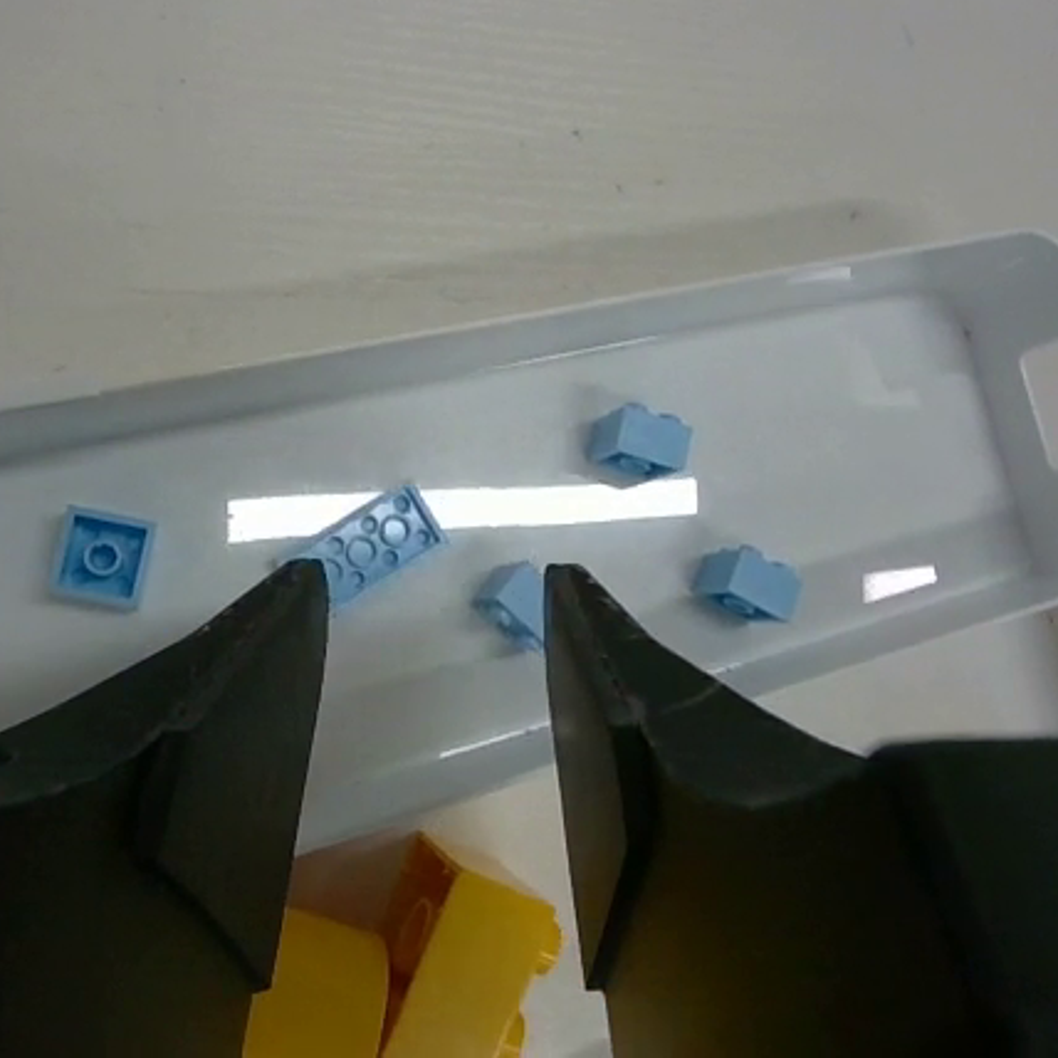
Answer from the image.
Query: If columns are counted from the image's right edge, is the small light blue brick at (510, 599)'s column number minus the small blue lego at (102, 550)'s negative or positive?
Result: Negative.
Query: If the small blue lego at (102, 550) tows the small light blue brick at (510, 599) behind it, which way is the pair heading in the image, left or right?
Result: Left.
